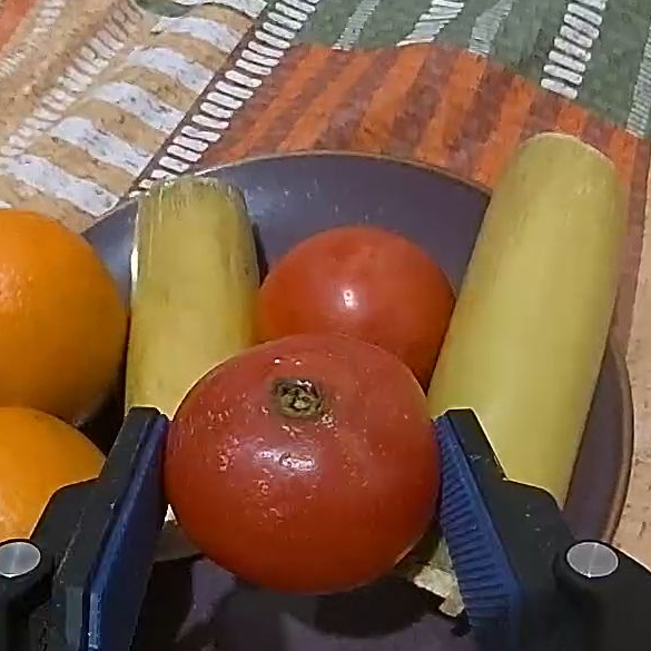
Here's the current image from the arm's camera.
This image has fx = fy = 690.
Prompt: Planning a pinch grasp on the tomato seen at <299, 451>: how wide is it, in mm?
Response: 43

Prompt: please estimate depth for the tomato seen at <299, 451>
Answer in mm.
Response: 96

